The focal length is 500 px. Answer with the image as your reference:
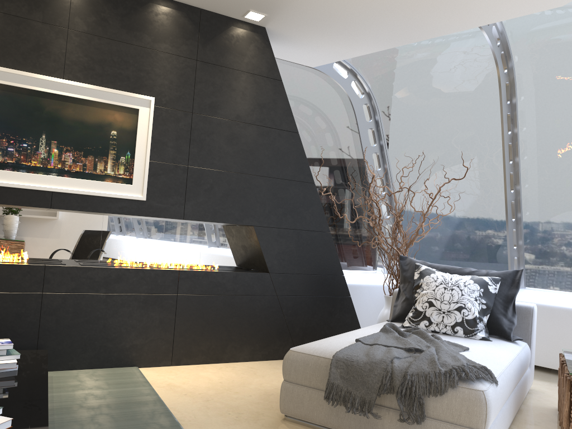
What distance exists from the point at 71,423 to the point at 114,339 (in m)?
1.11

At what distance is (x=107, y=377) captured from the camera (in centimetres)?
346

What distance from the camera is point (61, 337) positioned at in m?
3.54

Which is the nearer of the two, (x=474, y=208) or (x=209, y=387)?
(x=209, y=387)

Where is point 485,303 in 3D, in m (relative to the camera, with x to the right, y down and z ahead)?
(1.48, 0.66, 3.67)

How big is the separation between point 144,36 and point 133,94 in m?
0.47

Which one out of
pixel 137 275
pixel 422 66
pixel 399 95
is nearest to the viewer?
pixel 137 275

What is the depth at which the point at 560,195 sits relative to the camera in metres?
4.86

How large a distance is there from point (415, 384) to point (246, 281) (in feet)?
6.63

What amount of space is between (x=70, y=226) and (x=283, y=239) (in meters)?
1.75

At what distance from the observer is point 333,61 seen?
502 centimetres

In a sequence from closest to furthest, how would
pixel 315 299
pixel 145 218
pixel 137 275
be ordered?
pixel 137 275 < pixel 145 218 < pixel 315 299

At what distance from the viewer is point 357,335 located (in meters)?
3.31

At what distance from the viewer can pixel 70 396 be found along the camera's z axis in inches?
119

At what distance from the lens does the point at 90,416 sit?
8.94 feet

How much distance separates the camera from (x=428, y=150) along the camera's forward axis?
569cm

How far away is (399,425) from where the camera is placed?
8.32 ft

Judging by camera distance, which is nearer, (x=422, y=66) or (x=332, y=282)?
(x=332, y=282)

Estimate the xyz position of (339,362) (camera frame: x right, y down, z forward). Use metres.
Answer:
(0.29, 0.80, 2.69)

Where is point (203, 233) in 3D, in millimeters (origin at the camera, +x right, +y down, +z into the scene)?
(-743, 168, 4435)

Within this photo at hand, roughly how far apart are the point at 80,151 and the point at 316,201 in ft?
6.72

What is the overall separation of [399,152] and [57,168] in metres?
3.86
